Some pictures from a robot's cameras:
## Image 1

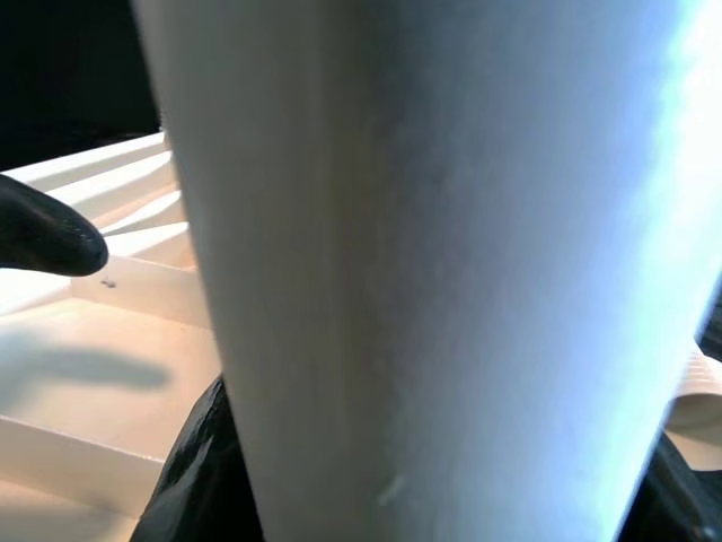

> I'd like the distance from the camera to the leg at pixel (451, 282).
4.7 cm
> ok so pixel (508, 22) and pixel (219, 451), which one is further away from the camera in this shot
pixel (219, 451)
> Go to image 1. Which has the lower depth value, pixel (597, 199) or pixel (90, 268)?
pixel (597, 199)
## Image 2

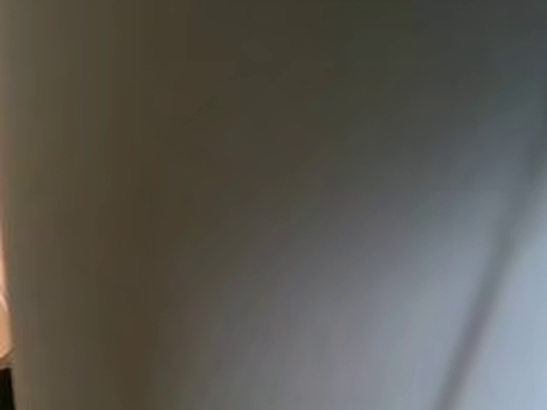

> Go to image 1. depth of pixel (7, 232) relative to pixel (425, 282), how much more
7.4 cm
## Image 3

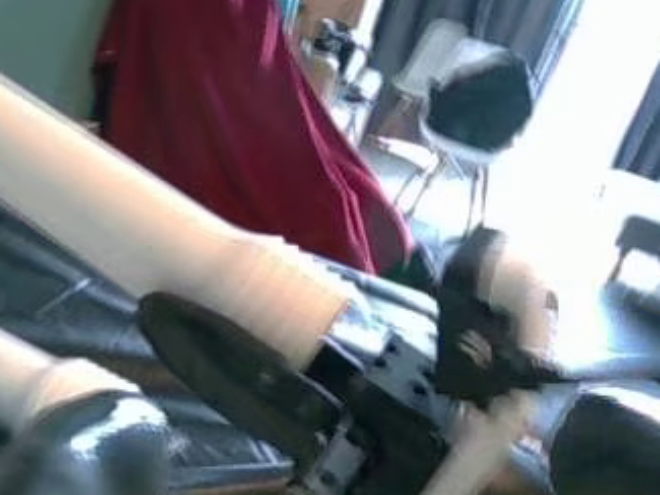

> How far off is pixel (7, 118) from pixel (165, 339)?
9.7 cm
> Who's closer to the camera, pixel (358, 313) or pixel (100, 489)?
pixel (100, 489)
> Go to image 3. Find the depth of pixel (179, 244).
25.9 cm
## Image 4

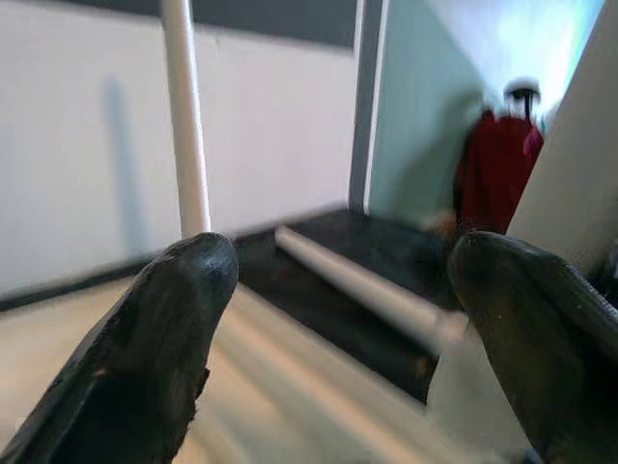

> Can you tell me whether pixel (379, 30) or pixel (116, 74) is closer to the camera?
pixel (116, 74)
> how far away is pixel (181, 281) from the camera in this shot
7.2 cm
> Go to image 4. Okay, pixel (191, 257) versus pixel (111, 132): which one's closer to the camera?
pixel (191, 257)
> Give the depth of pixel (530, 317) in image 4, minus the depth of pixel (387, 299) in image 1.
2.2 cm
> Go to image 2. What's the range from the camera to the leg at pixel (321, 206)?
4.9 cm
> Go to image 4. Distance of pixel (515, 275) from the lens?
7.5 cm
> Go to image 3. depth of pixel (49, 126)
27.9 cm
